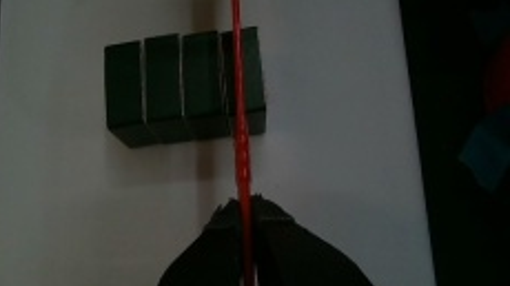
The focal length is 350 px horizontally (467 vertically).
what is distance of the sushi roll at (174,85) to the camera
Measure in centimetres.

I'd say 18.6 cm.

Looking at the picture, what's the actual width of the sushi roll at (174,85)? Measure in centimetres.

I'd say 2.0 cm.

